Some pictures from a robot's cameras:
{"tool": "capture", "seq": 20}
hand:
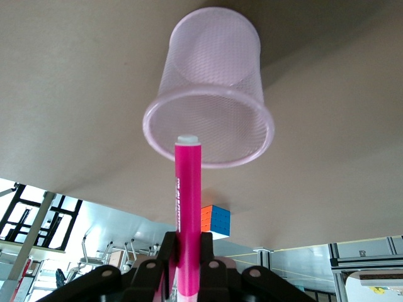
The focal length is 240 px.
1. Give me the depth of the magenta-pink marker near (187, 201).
5.4 inches
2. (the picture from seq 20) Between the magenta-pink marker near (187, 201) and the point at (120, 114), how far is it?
8.0 inches
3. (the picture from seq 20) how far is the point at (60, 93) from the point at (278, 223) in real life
22.7 inches
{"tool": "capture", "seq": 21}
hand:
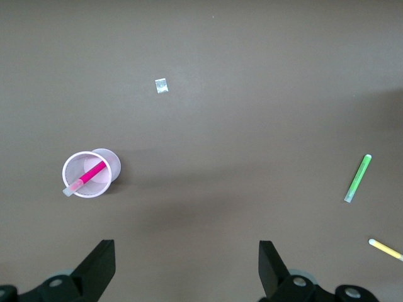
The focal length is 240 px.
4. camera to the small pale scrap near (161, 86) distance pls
21.3 inches
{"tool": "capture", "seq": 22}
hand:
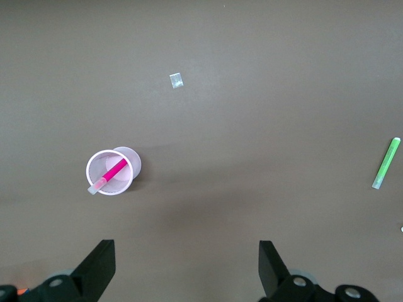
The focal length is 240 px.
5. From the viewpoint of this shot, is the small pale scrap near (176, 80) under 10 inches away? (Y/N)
N
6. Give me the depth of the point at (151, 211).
23.0 inches
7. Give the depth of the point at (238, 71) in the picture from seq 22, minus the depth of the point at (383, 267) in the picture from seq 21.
-5.0 inches
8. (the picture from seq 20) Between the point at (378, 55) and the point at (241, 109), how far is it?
5.0 inches
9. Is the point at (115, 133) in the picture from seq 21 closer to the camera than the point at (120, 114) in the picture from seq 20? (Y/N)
N
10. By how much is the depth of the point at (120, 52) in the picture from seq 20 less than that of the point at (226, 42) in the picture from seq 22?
12.1 inches
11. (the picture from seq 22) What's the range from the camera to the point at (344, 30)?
21.1 inches
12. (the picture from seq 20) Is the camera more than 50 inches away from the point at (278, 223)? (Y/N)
N
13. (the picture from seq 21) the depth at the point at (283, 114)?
22.7 inches
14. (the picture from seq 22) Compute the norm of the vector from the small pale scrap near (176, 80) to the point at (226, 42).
5.4 inches
